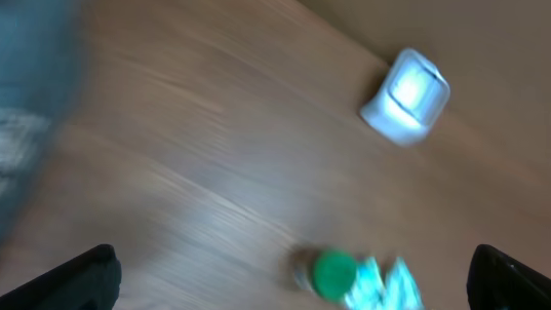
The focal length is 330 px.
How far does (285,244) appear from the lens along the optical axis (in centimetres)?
51.7

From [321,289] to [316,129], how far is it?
256 mm

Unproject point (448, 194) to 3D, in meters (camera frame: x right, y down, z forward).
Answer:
(0.341, 0.078, 0.650)

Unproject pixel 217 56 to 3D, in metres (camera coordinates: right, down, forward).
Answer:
(-0.093, -0.156, 0.528)

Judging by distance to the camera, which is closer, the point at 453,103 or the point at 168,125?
the point at 168,125

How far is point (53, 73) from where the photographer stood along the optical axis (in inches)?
16.38

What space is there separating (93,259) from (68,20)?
488mm

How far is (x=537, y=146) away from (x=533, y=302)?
0.802 metres

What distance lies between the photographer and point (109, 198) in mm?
443

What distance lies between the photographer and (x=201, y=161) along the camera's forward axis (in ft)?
1.616

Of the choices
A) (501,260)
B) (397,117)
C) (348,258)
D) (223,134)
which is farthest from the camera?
(397,117)

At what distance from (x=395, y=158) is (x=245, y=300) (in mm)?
361

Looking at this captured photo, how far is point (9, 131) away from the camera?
1.279 feet

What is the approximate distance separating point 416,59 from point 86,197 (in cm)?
54.3

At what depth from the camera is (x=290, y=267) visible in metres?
0.514

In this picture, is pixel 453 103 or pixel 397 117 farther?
pixel 453 103

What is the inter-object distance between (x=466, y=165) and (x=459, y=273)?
0.701 feet

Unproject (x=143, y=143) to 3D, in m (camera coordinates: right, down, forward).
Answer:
(-0.185, -0.017, 0.469)

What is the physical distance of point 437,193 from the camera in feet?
2.099

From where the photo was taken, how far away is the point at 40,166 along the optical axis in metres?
0.420

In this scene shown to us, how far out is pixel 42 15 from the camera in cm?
42.4

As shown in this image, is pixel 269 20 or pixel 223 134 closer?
pixel 223 134

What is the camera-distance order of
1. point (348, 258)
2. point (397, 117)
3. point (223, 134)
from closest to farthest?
point (348, 258)
point (223, 134)
point (397, 117)
